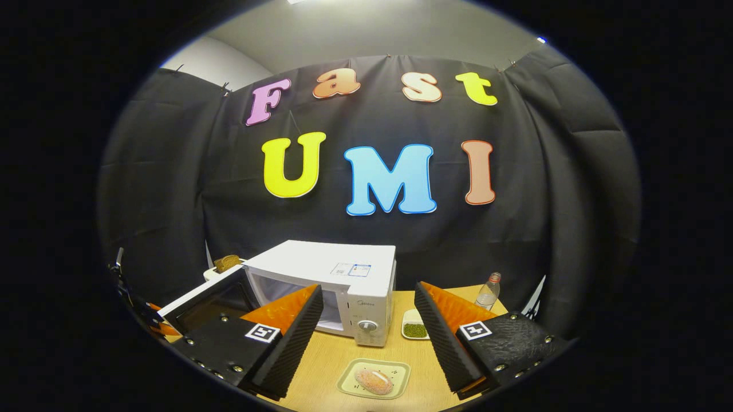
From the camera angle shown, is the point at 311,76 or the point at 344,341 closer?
the point at 344,341

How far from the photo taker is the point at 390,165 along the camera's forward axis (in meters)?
0.68

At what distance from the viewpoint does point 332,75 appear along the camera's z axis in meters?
0.67

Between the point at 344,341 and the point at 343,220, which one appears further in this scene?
the point at 343,220

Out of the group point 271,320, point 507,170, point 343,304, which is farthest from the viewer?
point 507,170

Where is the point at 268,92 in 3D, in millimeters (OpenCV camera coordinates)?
(-549, -743, 706)

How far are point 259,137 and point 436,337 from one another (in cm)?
99.2

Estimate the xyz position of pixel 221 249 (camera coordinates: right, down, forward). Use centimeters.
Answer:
(-75.4, 23.4, 70.1)

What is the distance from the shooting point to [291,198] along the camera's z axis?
743mm

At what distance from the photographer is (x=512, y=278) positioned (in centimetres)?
61.4

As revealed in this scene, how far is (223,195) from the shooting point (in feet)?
2.45

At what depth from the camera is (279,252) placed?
1.673ft

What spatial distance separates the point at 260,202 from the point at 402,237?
0.65 metres

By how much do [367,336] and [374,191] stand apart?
0.55 metres

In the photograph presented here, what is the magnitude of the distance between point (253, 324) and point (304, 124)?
843mm

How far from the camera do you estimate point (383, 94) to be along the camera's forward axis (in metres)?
0.66

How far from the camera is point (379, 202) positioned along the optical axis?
69.8 cm

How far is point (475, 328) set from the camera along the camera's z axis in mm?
60

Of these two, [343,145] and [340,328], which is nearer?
[340,328]

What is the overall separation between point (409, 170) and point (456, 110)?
400 mm

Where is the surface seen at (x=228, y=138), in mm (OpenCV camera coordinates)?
(-787, -456, 741)

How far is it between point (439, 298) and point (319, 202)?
0.67 m

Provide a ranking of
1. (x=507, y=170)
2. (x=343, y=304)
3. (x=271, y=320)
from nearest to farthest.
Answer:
(x=271, y=320) → (x=343, y=304) → (x=507, y=170)
